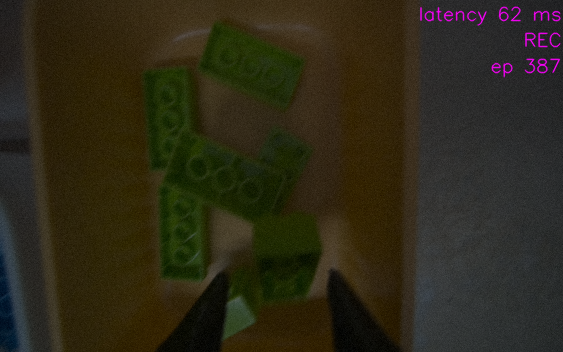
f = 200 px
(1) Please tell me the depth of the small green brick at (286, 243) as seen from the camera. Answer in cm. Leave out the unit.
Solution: 9.4
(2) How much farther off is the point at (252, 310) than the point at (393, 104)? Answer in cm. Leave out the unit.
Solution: 4.0
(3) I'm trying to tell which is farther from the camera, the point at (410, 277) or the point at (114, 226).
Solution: point at (114, 226)
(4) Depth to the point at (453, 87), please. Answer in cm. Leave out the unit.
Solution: 13.5
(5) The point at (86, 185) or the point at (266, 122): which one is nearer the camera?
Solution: point at (86, 185)
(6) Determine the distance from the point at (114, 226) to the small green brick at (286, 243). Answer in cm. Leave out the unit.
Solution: 10.5
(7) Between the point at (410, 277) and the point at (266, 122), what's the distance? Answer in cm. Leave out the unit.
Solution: 11.5
